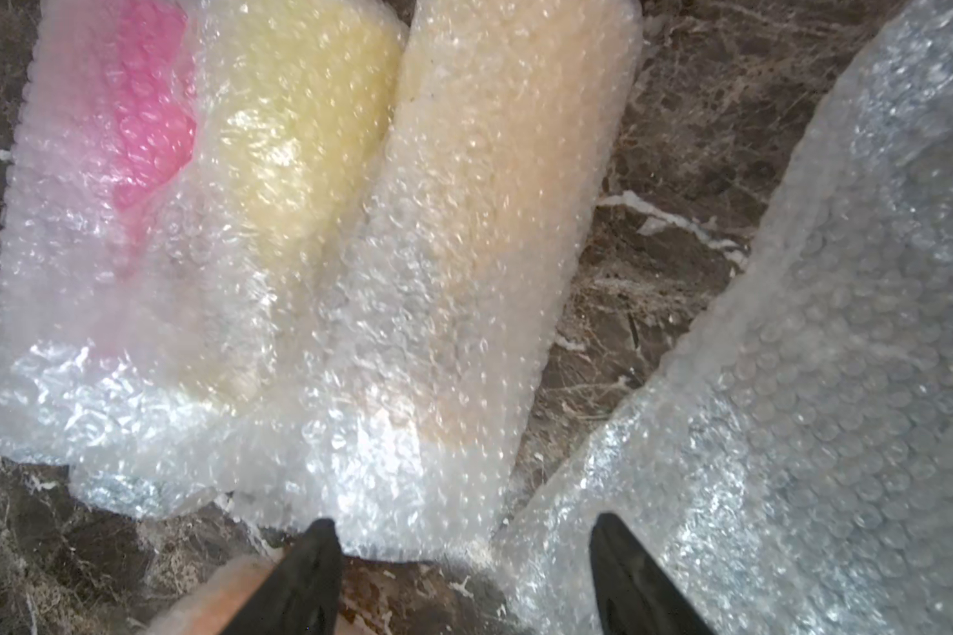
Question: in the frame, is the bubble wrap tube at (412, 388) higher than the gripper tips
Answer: yes

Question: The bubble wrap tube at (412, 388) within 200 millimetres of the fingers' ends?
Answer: yes

